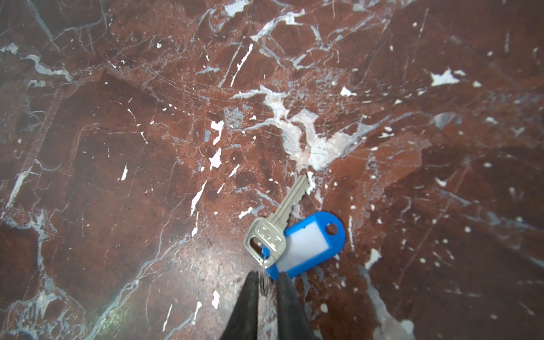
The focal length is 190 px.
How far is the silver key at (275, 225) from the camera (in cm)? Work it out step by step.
Real size ≈ 5.3 cm
Edges: (254, 257), (308, 178)
Size in pixels = √((308 - 254)² + (257 - 178)²) = 96 px
Distance = focal length · real size / size in pixels = 190 · 5.3 / 96 = 10.5 cm
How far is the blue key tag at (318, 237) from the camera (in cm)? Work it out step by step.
Real size ≈ 4.0 cm
Edges: (277, 260), (342, 224)
Size in pixels = √((342 - 277)² + (260 - 224)²) = 74 px
Distance = focal length · real size / size in pixels = 190 · 4.0 / 74 = 10.3 cm
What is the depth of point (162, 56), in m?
0.17
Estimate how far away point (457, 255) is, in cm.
8.8
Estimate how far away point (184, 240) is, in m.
0.13
